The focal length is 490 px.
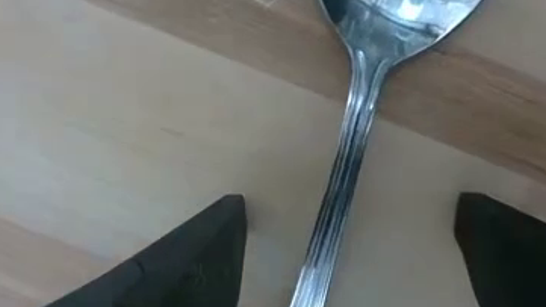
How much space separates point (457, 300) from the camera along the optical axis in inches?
4.56

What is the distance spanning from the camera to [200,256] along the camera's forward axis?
0.08 metres

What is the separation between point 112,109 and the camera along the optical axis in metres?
0.12

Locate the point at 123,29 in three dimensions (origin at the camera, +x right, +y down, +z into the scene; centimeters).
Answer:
(-3.3, -2.8, 11.0)

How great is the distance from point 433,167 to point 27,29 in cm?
9.7

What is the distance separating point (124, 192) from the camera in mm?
119

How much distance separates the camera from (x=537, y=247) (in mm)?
76

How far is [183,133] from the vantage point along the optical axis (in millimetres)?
114

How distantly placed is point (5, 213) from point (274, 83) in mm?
73

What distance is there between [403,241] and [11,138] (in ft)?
0.31

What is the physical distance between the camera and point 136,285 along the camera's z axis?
0.222 feet

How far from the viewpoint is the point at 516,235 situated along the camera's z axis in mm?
81

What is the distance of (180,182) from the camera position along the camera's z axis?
11.7 cm

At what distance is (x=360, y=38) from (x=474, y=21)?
25 millimetres

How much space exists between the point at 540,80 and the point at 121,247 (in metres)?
0.10

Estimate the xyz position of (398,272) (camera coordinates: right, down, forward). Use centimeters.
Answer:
(3.0, 2.8, 11.6)

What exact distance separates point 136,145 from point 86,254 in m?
0.03

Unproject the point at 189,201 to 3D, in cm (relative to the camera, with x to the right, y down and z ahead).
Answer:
(-1.9, 1.1, 11.8)
